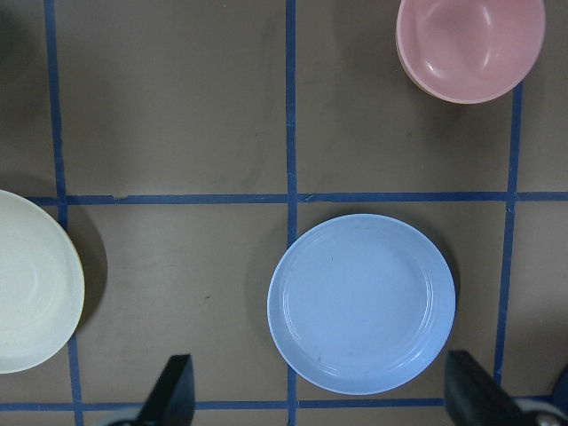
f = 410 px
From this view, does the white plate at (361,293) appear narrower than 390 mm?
Yep.
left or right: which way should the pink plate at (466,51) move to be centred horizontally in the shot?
left
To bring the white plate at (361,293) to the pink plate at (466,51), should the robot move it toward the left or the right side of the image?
right
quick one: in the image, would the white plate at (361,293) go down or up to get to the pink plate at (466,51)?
up
